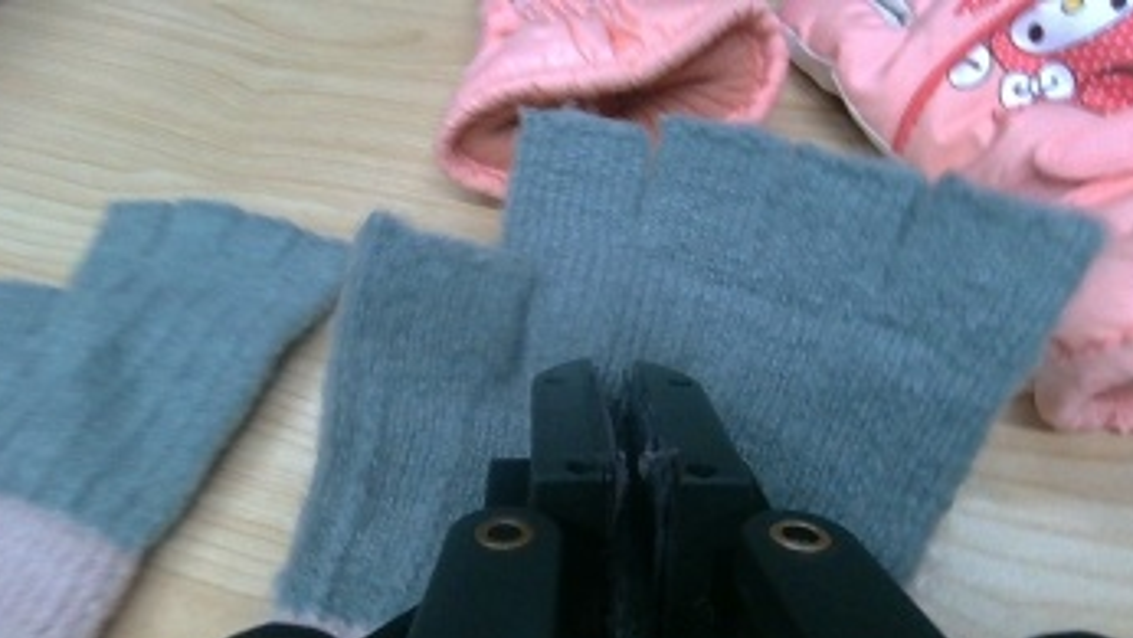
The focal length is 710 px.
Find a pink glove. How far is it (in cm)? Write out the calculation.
Position in the image: (640, 60)
Edges: (456, 98), (771, 98)
Size in pixels = 771 - 456 = 315 px
Actual size ≈ 8.8 cm
Distance from the camera = focal length * actual size / size in pixels = 710 * 8.8 / 315 = 19.8 cm
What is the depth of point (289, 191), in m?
0.24
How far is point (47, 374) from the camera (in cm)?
19.1
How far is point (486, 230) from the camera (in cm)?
22.2
